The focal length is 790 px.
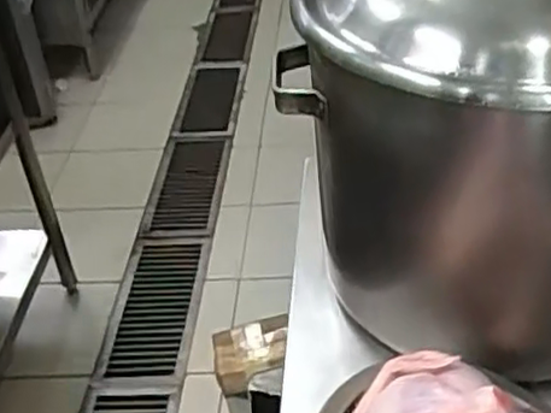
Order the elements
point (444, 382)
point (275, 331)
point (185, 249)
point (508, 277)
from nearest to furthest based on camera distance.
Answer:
point (444, 382) < point (508, 277) < point (275, 331) < point (185, 249)

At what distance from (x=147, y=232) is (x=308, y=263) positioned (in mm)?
1406

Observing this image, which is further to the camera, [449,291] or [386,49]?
[449,291]

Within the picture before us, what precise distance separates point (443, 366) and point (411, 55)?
239 millimetres

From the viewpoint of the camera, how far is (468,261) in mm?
745

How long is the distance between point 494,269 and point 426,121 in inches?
9.13

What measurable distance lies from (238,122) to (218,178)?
0.263 metres

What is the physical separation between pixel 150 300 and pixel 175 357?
201 mm

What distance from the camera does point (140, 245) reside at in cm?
219.9

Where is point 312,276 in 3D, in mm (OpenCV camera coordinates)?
(42, 77, 879)

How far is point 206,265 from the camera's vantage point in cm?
214.9

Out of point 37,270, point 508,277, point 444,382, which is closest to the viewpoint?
point 444,382

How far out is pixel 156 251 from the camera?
2.192 m

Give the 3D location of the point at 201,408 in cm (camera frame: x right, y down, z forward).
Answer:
(-15.9, 44.4, 177.3)

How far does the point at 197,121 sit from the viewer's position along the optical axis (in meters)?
2.644

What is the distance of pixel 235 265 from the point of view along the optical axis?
2113mm

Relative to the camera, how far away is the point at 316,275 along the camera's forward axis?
87.4cm

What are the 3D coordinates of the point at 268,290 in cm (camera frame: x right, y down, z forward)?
(-1.6, 21.0, 198.5)

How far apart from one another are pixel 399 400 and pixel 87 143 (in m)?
2.060

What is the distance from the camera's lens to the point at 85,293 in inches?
79.50

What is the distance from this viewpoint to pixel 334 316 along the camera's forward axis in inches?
32.44

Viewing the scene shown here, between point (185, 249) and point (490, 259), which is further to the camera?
point (185, 249)
